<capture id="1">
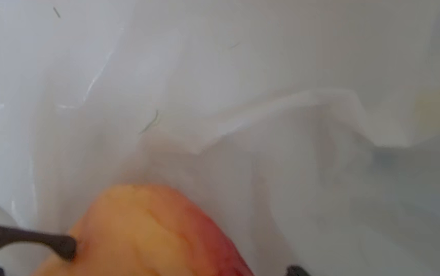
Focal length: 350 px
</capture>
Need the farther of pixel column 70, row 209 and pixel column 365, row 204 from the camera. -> Pixel column 365, row 204
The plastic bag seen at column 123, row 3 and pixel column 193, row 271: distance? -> About 3.0 inches
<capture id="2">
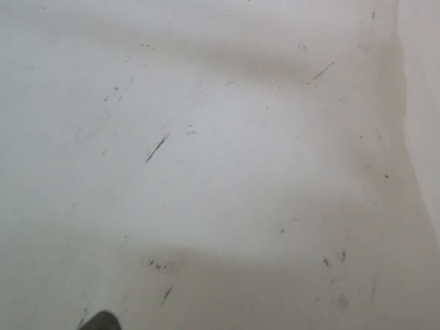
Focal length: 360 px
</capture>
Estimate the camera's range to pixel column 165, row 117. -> About 6.6 inches
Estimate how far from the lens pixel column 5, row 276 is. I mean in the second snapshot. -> About 5.9 inches
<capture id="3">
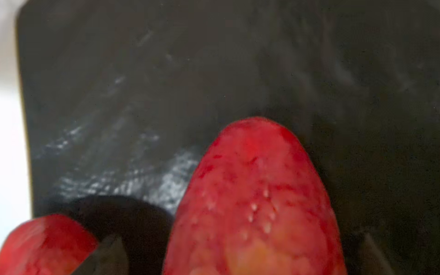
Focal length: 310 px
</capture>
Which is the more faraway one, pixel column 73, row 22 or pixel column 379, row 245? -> Pixel column 73, row 22
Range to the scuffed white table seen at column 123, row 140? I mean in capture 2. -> About 6.5 inches
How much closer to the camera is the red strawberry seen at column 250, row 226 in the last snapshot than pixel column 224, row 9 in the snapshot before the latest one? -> 3.9 inches
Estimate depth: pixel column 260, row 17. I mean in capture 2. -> About 7.2 inches
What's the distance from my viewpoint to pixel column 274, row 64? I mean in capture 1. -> About 4.8 inches
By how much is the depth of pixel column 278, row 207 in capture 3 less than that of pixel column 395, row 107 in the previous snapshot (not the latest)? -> 2.2 inches
